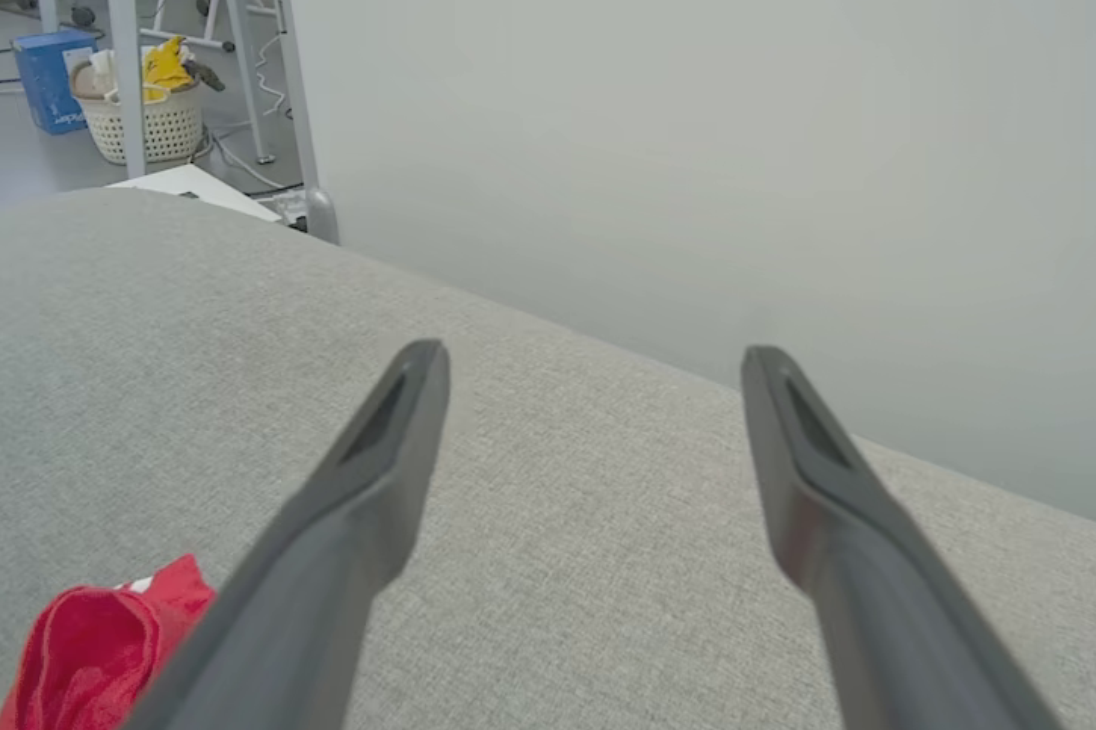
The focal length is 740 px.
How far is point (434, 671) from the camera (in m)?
0.265
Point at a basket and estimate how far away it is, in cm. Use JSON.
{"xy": [171, 115], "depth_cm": 148.6}
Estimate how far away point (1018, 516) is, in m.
0.362
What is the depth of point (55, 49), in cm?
165.5
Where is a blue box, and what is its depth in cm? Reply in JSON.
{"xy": [58, 52], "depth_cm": 165.7}
